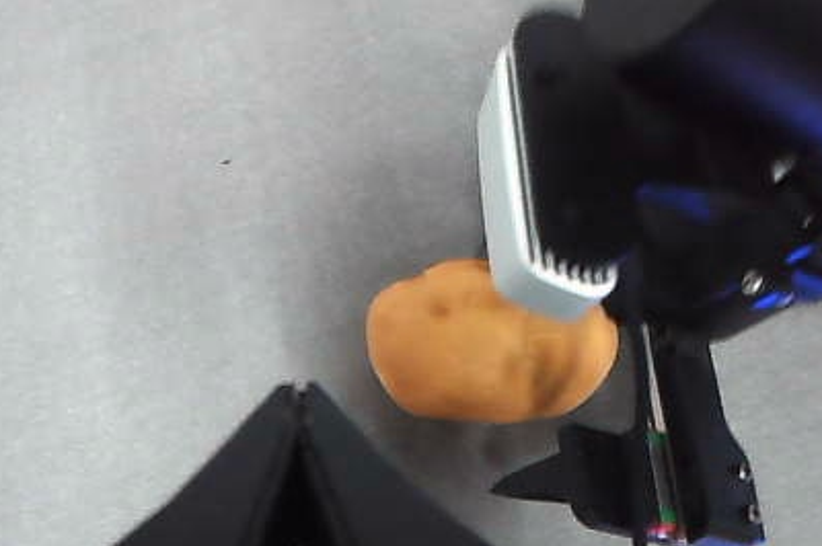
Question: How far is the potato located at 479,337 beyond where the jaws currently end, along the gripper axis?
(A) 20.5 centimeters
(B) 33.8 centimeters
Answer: (A) 20.5 centimeters

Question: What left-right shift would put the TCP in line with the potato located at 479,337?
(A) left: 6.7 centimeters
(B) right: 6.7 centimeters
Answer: (B) right: 6.7 centimeters

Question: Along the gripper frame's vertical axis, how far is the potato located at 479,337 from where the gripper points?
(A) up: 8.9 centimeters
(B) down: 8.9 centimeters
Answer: (B) down: 8.9 centimeters

